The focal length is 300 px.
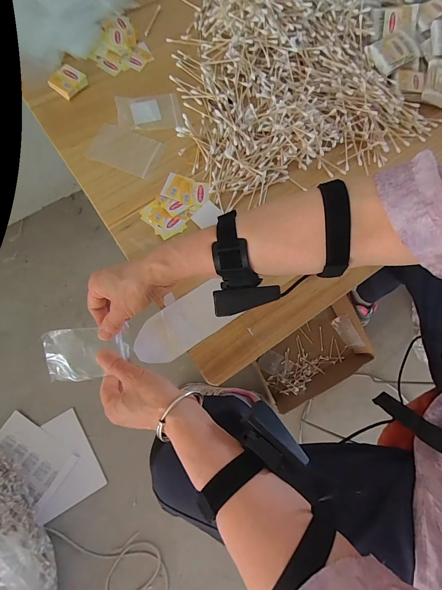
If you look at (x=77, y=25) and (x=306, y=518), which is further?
(x=77, y=25)

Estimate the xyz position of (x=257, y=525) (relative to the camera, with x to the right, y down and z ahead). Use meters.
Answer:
(0.029, 0.183, 0.242)

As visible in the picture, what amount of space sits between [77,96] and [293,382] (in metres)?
0.800

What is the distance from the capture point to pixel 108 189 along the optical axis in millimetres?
449

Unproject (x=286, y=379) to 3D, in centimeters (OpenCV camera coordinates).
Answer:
(18.7, 24.0, 86.1)

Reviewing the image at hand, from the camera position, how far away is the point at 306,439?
31.77 inches

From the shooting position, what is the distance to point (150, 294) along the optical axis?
0.338 meters

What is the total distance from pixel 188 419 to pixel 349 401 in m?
0.699

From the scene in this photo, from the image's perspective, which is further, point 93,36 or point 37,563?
point 37,563

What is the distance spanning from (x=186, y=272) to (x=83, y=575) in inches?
34.42

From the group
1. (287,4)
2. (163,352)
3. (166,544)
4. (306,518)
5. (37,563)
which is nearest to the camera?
(306,518)

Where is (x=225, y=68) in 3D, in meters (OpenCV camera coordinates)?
(0.007, -0.369, 0.496)

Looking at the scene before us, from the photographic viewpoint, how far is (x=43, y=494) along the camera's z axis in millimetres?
758

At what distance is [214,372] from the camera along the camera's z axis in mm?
395

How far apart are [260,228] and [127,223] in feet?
0.764

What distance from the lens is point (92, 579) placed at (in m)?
0.740

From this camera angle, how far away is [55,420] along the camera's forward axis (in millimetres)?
819

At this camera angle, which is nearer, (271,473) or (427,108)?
(271,473)

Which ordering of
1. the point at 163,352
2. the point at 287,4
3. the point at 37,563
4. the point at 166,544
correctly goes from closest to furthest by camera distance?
1. the point at 163,352
2. the point at 287,4
3. the point at 37,563
4. the point at 166,544

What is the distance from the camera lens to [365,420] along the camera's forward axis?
0.818 metres

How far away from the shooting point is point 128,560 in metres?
0.747

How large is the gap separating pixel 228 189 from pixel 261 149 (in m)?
0.078

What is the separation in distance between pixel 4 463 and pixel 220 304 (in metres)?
0.804
